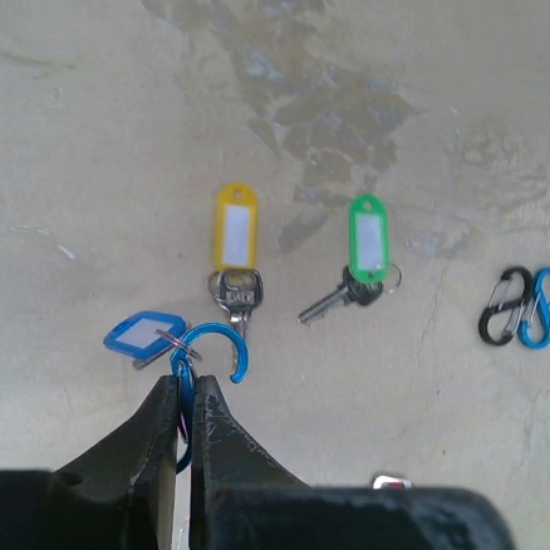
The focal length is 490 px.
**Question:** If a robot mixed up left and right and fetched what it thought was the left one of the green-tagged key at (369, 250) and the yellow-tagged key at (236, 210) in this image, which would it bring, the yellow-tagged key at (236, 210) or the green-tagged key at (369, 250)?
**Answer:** the green-tagged key

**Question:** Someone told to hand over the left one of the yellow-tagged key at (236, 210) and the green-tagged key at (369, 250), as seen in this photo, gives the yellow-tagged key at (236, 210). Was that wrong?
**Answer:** no

